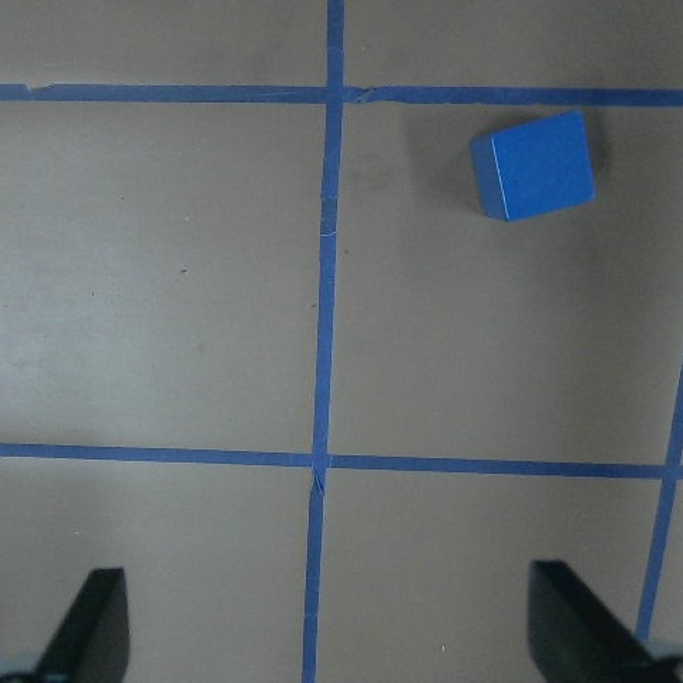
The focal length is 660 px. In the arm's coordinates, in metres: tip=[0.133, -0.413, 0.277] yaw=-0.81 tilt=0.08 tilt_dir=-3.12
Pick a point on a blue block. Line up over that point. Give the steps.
Blue block: at (532, 167)
Where the gripper would land: (315, 356)
Gap right in the picture ≈ 0.118 m
Gap up in the picture ≈ 0.114 m
Picture right, in the arm's axes = (cos(yaw), sin(yaw)) = (cos(-0.81), sin(-0.81)) = (0.689, -0.724)
Picture up, in the arm's axes = (-sin(yaw), cos(yaw)) = (0.724, 0.689)
Move = gap right × picture right + gap up × picture up = 0.118 × (0.689, -0.724) + 0.114 × (0.724, 0.689) = (0.164, -0.007) m
Goal = tip + move = (0.133, -0.413) + (0.164, -0.007) = (0.297, -0.420) m
Length of the move = √(0.164² + (-0.007)²) = 0.164 m
Lined up to begin with (within 0.02 m)? 0.164 ≥ 0.02, so no
